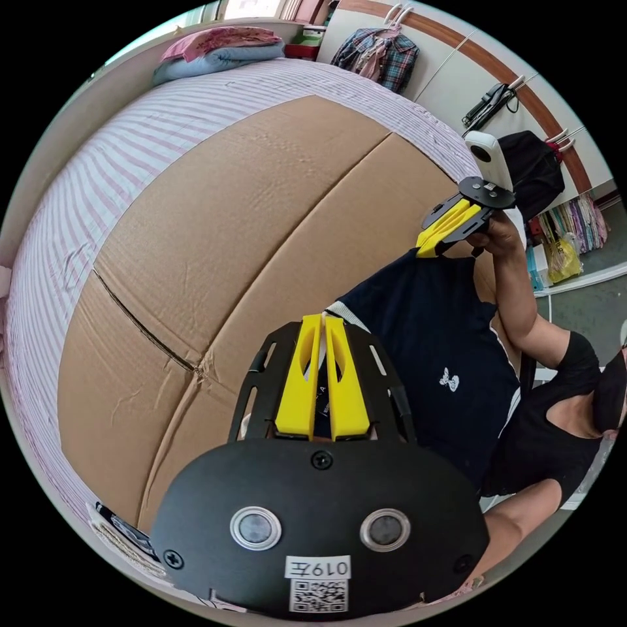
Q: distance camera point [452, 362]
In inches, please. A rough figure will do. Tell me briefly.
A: Looks like 12 in.
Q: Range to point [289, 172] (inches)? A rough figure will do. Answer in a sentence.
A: It's 11 in away.
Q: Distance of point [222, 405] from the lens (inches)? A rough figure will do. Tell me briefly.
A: 9 in, roughly.
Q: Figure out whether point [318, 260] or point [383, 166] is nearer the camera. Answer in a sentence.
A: The closer one is point [318, 260].
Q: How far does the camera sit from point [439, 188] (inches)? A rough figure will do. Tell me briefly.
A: 15 in or so.
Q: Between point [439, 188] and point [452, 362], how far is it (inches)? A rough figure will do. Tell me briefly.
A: About 19 in, straight-line.
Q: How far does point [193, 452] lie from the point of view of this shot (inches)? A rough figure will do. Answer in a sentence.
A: The camera is 8 in from point [193, 452].
